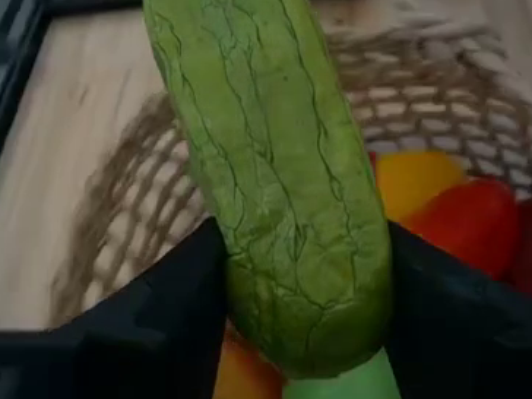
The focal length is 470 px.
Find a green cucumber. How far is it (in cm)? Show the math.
Position in the image: (262, 143)
Endpoints: (190, 160), (350, 113)
Span in the image = sqrt((350 - 190)**2 + (160 - 113)**2) = 167 px
Actual span ~ 3.3 cm
Distance = focal length * actual span / span in the image = 470 * 3.3 / 167 = 9.3 cm
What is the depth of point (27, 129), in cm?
52.4
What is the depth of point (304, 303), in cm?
8.7
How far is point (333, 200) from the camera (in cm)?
8.9
